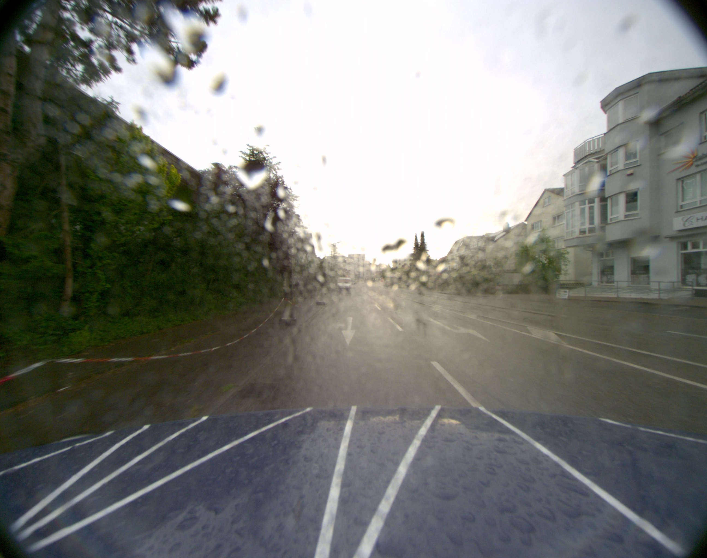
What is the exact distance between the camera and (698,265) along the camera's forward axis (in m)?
14.0

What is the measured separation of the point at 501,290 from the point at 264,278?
2196cm

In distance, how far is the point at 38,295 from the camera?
257 inches

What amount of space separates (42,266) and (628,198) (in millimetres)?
26892

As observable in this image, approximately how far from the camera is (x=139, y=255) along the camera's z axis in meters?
7.41

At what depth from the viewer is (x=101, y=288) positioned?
6.74m

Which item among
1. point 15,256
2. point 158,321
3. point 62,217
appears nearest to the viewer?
point 15,256

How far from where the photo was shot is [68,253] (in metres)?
5.81

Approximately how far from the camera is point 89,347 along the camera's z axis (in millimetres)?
5608

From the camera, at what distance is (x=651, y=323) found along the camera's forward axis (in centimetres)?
845

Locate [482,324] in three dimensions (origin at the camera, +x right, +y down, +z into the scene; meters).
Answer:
(4.69, 1.56, 9.14)

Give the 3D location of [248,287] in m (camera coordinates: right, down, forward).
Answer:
(-6.11, 0.35, 14.27)

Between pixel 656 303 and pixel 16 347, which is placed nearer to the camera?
pixel 16 347

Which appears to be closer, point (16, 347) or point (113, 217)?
point (16, 347)

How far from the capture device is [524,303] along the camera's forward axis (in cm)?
1630

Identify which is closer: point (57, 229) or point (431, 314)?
point (57, 229)

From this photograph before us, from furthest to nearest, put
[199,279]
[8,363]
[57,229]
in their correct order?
[199,279], [57,229], [8,363]

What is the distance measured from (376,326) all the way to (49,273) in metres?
8.29

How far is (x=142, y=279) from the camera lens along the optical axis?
7864 mm

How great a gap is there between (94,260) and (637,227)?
2468 cm

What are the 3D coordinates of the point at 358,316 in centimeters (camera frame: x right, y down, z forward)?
(16, 166, 1192)

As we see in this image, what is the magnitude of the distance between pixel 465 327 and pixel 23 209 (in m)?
11.8

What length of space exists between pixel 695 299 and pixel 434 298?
14048mm
